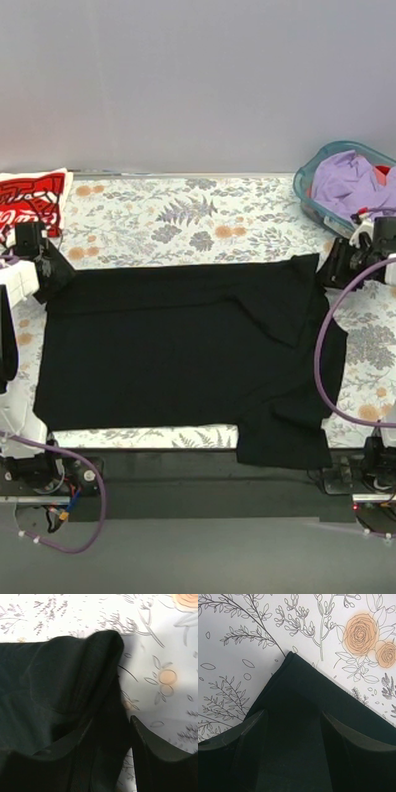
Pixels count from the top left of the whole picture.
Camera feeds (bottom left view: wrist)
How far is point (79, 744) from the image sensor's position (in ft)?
0.285

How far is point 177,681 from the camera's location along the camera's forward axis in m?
0.121

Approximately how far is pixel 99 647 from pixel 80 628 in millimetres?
44

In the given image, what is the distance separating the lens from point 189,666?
0.376 feet

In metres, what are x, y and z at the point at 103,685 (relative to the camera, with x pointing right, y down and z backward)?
(0.004, -0.006, -0.143)

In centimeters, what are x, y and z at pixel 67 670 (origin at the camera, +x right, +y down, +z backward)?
(-2.3, -1.6, -13.6)

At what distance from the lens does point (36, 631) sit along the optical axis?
0.199 m

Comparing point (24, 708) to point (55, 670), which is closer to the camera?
point (55, 670)

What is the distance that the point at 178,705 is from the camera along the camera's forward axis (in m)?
0.124

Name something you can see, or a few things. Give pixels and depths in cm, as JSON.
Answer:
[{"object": "black t-shirt", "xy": [100, 653], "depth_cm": 13.0}]

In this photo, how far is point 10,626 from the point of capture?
0.226 metres

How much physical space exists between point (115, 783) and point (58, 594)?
19.1 cm

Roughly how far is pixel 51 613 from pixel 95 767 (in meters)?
0.158

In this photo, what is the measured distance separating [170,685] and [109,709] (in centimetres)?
5.6

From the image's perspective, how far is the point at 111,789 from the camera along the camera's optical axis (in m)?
0.178

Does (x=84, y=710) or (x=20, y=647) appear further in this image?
(x=20, y=647)

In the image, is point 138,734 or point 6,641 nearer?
point 138,734

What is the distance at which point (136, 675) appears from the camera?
0.139 meters
